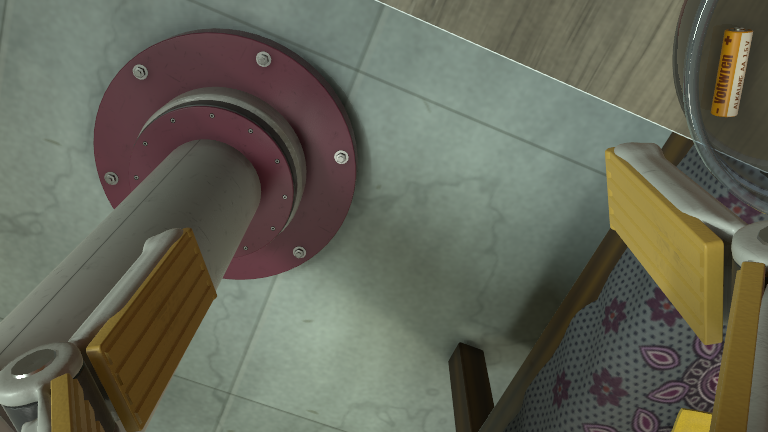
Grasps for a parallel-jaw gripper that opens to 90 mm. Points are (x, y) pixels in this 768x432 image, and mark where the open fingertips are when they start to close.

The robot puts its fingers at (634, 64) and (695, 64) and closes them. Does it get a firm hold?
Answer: No

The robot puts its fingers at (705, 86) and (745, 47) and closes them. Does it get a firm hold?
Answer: No

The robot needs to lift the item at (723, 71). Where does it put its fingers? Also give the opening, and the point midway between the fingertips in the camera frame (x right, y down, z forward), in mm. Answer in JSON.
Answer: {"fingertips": [[694, 71], [754, 68]], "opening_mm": 35, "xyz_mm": [203, -87, 367]}

